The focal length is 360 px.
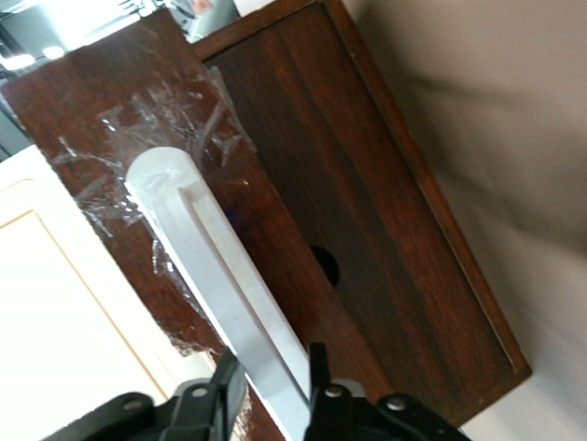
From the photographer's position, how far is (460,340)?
0.301 m

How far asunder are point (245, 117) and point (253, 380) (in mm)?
173

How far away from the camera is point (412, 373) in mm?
296

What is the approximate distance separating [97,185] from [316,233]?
0.152m

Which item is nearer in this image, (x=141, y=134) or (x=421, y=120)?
(x=141, y=134)

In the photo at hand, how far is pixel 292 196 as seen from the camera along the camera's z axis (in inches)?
10.34

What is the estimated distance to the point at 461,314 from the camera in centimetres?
29.9

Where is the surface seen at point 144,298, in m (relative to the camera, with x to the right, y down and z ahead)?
(-0.071, 0.037, 0.173)

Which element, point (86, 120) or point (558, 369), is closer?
point (86, 120)

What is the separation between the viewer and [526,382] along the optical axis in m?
0.340

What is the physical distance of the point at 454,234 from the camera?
29.0 cm

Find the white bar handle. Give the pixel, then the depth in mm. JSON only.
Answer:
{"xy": [213, 277], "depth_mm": 138}

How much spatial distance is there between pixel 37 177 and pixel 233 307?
0.215 m

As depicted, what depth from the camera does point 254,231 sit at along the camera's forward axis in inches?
6.94

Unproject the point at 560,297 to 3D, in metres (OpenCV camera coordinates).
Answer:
(0.168, 0.049, 0.223)

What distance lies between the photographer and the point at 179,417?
9.9 cm

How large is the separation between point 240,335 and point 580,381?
26.2cm

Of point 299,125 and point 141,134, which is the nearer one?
point 141,134
